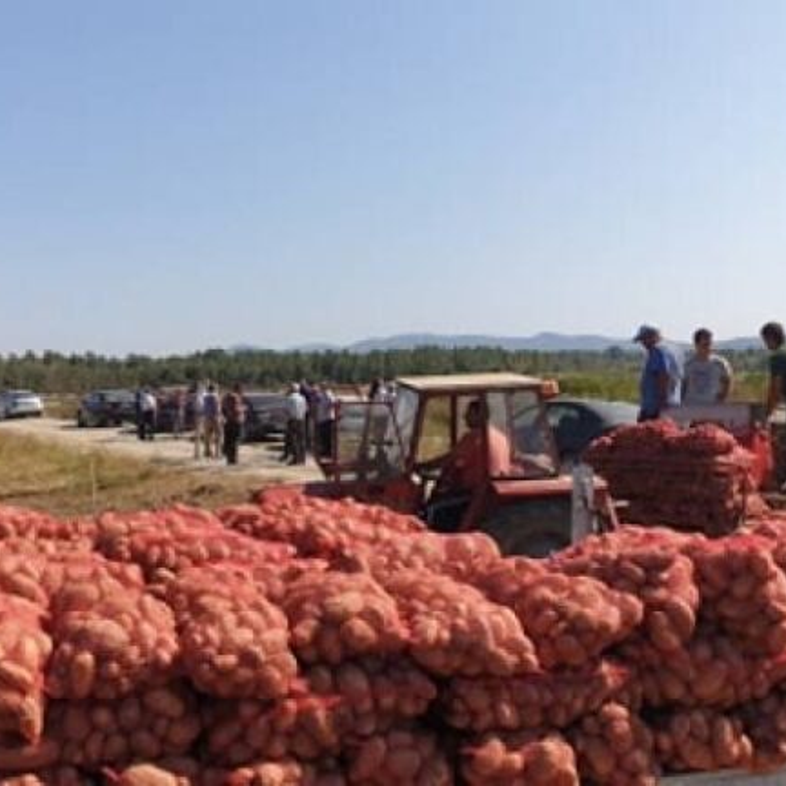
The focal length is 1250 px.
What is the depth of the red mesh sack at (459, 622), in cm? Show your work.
Opposite edges: (381, 579), (538, 669)
Physical size ≈ 43.7 cm
Size in pixels = √((538 - 381)² + (669 - 579)²) = 181 px
Depth = focal length · physical size / size in pixels = 1250 · 43.7 / 181 = 301.8 cm
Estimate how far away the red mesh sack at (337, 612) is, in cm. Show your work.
Opposite edges: (288, 623), (406, 623)
Physical size ≈ 28.2 cm
Size in pixels = 406 - 288 = 118 px
Depth = focal length · physical size / size in pixels = 1250 · 28.2 / 118 = 298.7 cm
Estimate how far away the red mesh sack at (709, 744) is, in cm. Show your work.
Opposite edges: (655, 747), (751, 740)
Physical size ≈ 24.3 cm
Size in pixels = √((751 - 655)² + (747 - 740)²) = 96 px
Depth = focal length · physical size / size in pixels = 1250 · 24.3 / 96 = 316.4 cm
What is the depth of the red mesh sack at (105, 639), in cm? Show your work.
Opposite edges: (52, 642), (179, 642)
Physical size ≈ 28.5 cm
Size in pixels = 179 - 52 = 127 px
Depth = focal length · physical size / size in pixels = 1250 · 28.5 / 127 = 280.5 cm
